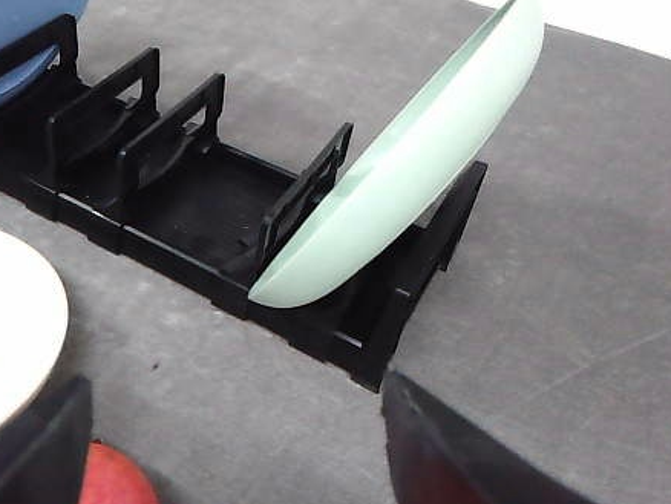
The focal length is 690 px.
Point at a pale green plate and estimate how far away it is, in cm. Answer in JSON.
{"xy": [409, 164], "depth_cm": 26.0}
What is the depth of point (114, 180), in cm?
45.4
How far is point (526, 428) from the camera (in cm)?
35.9
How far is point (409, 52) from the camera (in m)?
0.624
